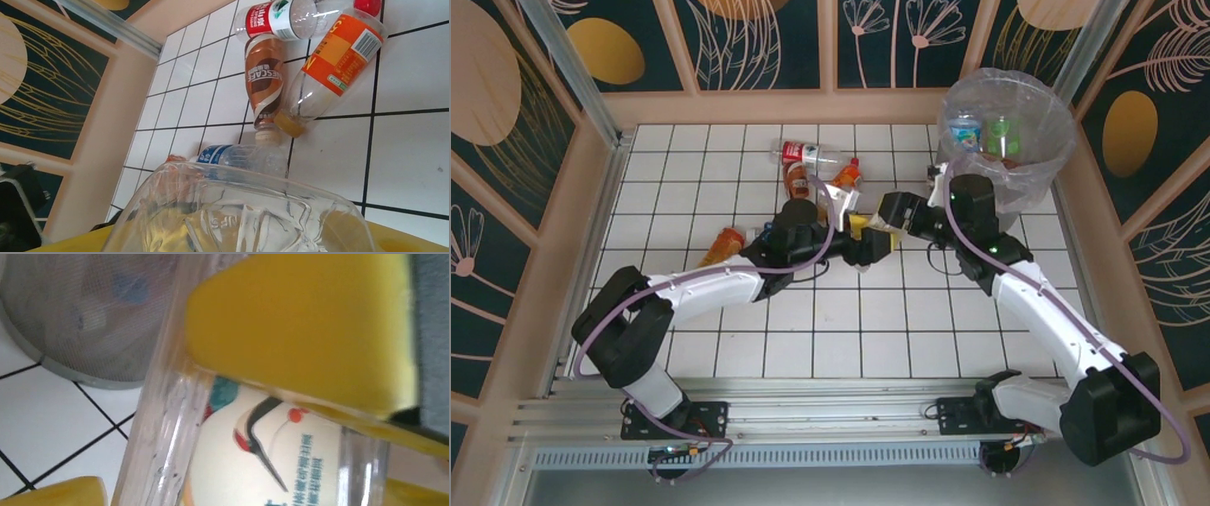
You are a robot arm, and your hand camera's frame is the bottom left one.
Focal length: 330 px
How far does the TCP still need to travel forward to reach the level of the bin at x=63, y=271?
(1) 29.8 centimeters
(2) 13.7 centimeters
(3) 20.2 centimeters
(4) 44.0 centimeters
3
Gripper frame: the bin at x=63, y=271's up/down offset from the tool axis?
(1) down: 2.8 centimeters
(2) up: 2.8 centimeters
2
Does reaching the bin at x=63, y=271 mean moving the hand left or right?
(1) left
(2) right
1
